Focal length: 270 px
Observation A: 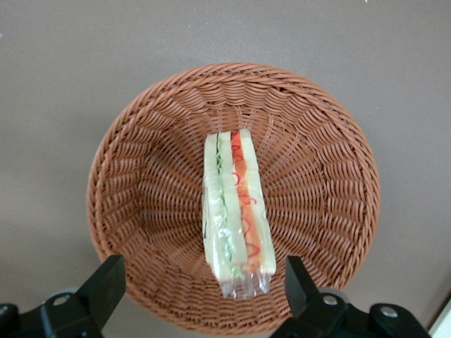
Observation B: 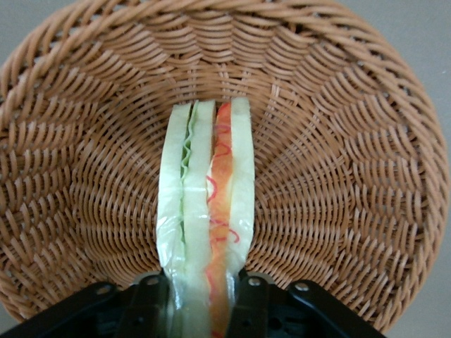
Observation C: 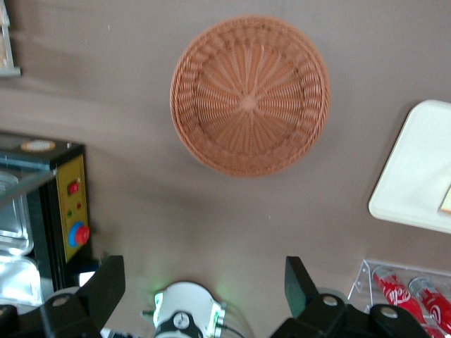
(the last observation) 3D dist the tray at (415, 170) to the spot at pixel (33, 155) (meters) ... 0.778
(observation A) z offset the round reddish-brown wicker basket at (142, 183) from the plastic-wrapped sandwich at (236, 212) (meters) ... 0.092
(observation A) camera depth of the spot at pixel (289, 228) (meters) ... 0.323
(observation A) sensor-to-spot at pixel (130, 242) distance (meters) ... 0.307
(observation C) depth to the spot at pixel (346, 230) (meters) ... 0.649
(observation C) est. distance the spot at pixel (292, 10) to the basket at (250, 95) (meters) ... 0.166
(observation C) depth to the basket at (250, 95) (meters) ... 0.541
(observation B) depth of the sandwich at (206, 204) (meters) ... 0.133
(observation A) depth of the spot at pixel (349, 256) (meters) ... 0.291
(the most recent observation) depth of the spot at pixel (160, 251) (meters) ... 0.718
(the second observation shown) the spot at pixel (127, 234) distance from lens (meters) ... 0.211
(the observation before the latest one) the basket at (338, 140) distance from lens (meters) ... 0.196
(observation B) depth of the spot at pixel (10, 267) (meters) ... 0.178
